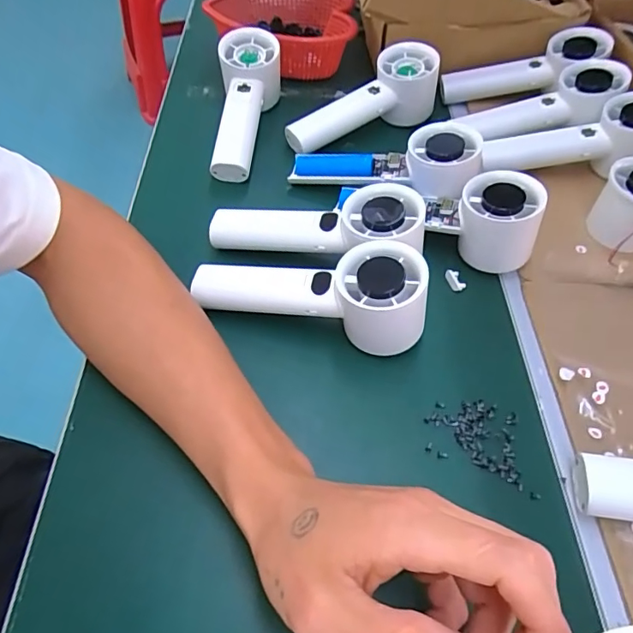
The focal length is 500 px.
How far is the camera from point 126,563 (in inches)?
10.77

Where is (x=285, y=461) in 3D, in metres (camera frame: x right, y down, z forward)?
(-0.016, 0.074, 0.260)

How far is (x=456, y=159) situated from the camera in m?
0.383

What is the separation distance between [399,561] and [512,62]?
49.3 centimetres

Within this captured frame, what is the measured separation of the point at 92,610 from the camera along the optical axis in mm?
260

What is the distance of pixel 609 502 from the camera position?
27.8 cm

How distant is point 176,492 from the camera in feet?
0.955

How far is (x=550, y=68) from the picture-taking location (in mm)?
492

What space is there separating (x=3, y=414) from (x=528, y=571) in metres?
0.475

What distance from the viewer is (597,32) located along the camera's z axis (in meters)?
0.481

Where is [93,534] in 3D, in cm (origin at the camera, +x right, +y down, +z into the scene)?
(-12.2, 12.0, 27.6)

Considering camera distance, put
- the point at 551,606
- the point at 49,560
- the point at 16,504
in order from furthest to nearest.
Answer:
the point at 16,504, the point at 49,560, the point at 551,606

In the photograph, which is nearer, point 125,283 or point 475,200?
point 125,283

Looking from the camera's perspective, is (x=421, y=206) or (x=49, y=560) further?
(x=421, y=206)

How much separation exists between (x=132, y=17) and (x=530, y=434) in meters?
1.535

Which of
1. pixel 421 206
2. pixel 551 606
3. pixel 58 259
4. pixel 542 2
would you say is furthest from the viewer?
pixel 542 2

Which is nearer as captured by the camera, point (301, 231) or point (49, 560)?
point (49, 560)

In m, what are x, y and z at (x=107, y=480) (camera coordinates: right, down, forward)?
(-0.121, 0.094, 0.289)

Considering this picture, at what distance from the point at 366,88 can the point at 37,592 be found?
0.454 m

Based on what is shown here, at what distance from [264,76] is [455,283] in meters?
0.263

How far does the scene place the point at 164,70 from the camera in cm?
142.4

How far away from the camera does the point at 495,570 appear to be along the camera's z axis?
0.179 m

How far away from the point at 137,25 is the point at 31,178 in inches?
52.84
